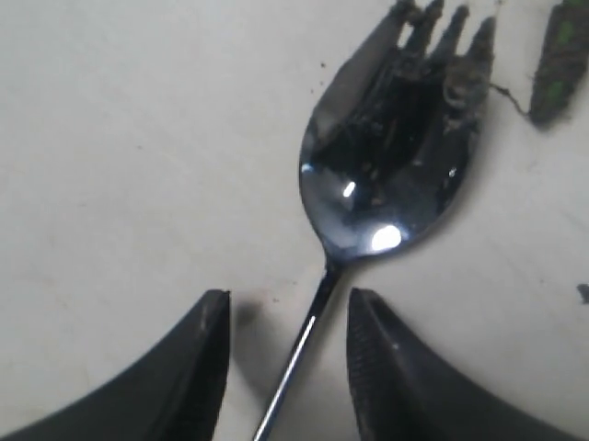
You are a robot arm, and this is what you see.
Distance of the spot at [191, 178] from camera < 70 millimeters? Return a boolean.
False
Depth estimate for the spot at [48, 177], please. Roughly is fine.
Approx. 131 millimeters.
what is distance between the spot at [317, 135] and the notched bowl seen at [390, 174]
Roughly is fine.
Approx. 20 millimeters.
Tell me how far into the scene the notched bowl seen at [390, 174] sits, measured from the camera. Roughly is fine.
Approx. 105 millimeters.
